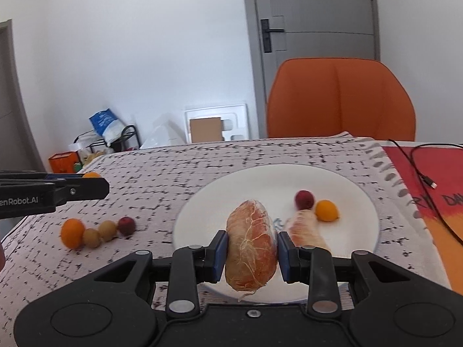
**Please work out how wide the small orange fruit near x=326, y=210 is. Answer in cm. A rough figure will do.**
I'd estimate 3 centimetres.

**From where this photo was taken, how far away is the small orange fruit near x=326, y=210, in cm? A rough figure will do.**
It's about 26 centimetres away.

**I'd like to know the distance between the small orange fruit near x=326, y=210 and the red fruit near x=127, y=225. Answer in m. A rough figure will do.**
About 0.25 metres apart.

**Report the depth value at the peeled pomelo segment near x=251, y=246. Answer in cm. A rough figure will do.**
The depth is 12 centimetres.

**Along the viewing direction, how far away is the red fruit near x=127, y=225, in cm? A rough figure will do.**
28 centimetres, roughly.

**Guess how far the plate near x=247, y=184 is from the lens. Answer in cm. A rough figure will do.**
Roughly 31 centimetres.

